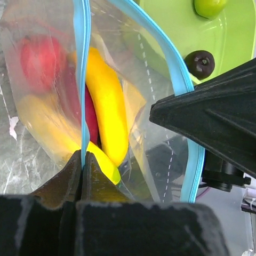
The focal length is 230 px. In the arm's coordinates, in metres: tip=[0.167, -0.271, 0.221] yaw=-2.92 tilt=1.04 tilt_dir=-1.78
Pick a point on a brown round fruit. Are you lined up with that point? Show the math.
Brown round fruit: pixel (200, 62)
Going straight down, the gripper lands at: (4, 143)
Error right in the picture ≈ 0.363 m
Error up in the picture ≈ 0.160 m
Picture right, in the arm's axes = (cos(yaw), sin(yaw)) = (cos(-2.92), sin(-2.92)) = (-0.976, -0.220)
Picture up, in the arm's axes = (-sin(yaw), cos(yaw)) = (0.220, -0.976)
Move = error right × picture right + error up × picture up = 0.363 × (-0.976, -0.220) + 0.160 × (0.220, -0.976) = (-0.319, -0.236) m
New position = tip + move = (0.167, -0.271) + (-0.319, -0.236) = (-0.152, -0.507) m
Distance to move = √((-0.319)² + (-0.236)²) = 0.397 m
Lined up (within 0.02 m)? 0.397 ≥ 0.02, so no
